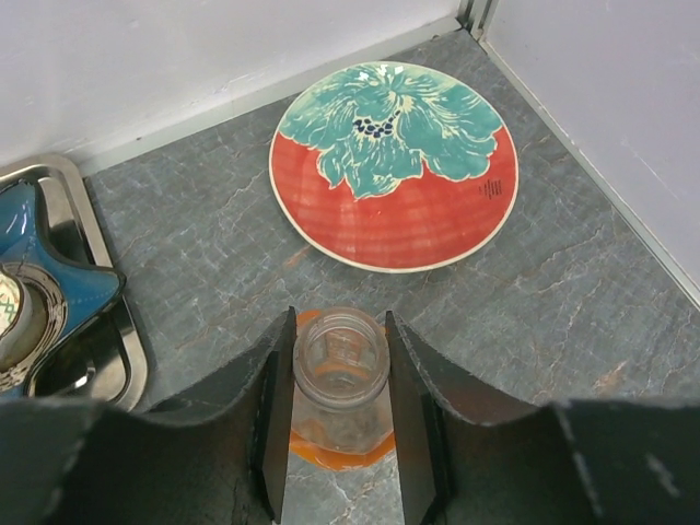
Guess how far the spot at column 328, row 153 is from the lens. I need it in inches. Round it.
Approx. 16 in.
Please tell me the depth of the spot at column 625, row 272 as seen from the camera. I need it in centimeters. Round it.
Approx. 37 cm.
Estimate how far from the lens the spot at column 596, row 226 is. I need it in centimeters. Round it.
Approx. 38 cm.
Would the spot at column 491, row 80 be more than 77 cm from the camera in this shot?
No.
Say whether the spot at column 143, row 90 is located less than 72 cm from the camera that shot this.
Yes.
